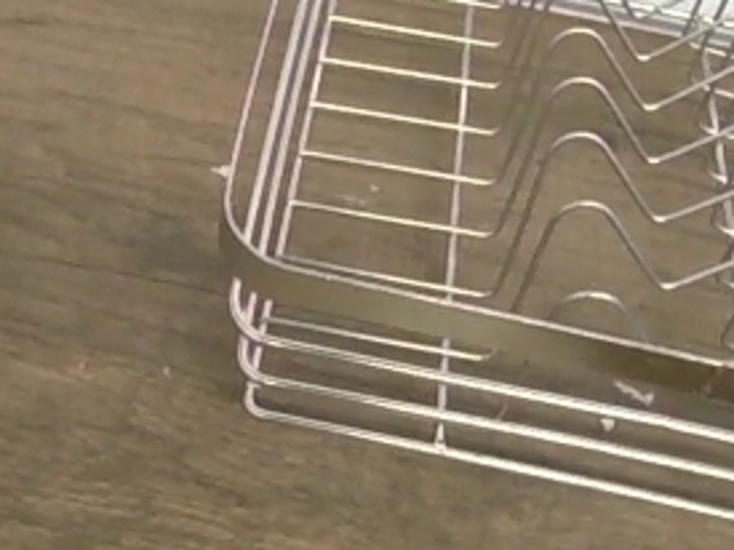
The spot at <342, 44> lies at roughly 516 mm from the camera.
Depth-wise, the spot at <193, 297> exceeds the spot at <129, 479> by 57 mm.
A straight line from the spot at <342, 423> to the spot at <260, 537> would be 56 mm long.
